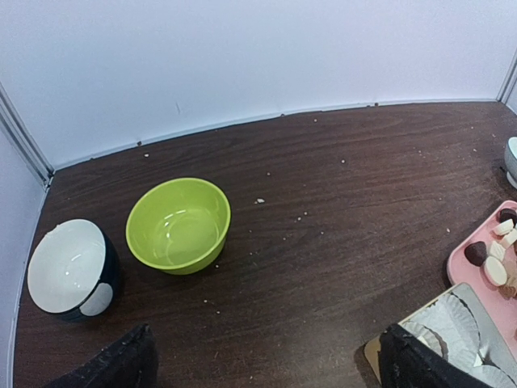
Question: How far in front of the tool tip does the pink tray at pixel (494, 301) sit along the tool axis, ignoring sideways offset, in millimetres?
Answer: 101 mm

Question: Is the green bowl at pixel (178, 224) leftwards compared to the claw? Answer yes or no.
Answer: yes

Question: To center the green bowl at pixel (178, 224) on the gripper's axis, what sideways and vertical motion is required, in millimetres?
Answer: left 106 mm, then down 65 mm

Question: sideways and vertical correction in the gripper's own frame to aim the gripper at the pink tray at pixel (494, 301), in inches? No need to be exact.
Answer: right 11 in, then down 5 in

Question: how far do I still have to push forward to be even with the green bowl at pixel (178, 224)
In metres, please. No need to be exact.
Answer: 0.21 m

